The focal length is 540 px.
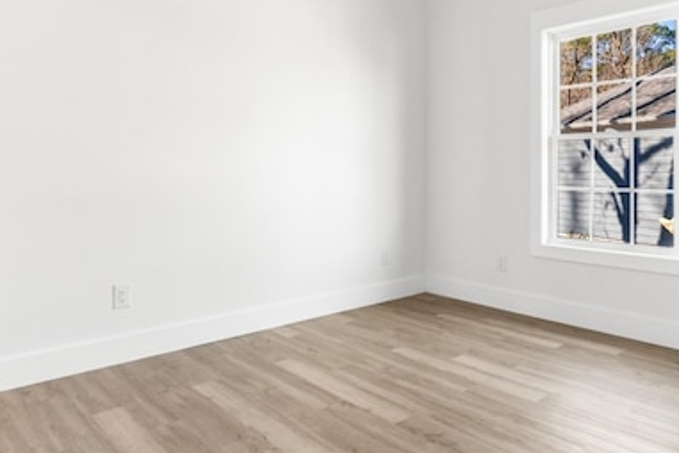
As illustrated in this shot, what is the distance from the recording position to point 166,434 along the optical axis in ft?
7.43

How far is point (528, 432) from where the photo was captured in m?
2.22

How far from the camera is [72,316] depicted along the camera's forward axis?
2930mm

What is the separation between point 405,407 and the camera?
246 cm

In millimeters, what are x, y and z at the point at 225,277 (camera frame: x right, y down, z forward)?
(-709, 305, 3481)

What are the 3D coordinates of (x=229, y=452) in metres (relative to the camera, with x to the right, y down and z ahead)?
(-0.40, 0.82, 2.12)

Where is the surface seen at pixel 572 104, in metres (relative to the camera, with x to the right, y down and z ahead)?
(1.68, -0.88, 3.73)

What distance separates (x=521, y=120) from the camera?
388 centimetres

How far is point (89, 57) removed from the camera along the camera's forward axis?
2.85 m

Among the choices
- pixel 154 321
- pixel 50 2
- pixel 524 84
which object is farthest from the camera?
pixel 524 84

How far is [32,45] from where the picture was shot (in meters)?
2.68

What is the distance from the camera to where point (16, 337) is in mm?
2776

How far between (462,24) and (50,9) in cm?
296

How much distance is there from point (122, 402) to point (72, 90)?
1.57 m

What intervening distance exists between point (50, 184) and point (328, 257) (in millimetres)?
1906

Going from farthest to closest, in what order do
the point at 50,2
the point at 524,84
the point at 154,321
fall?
the point at 524,84, the point at 154,321, the point at 50,2

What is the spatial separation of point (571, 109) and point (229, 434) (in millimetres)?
3054

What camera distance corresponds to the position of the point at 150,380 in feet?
9.31

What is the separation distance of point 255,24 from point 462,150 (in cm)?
192

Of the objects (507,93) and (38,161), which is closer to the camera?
(38,161)

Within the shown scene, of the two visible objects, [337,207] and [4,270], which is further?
[337,207]

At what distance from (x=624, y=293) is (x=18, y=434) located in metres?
3.30

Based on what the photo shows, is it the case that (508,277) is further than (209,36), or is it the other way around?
(508,277)
